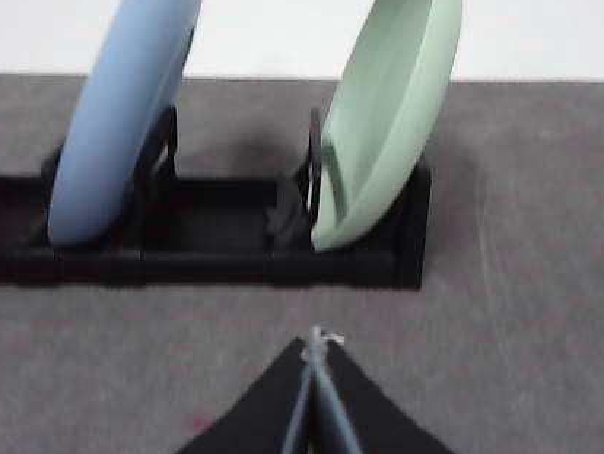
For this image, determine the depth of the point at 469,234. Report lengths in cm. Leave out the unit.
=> 45.5
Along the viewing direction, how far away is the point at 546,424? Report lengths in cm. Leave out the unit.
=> 30.5
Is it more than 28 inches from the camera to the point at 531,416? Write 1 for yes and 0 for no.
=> 0
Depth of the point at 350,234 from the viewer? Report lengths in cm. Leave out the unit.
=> 36.0
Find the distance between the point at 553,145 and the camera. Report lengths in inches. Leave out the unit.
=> 23.2
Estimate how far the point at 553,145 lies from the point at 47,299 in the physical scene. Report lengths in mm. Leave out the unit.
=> 441
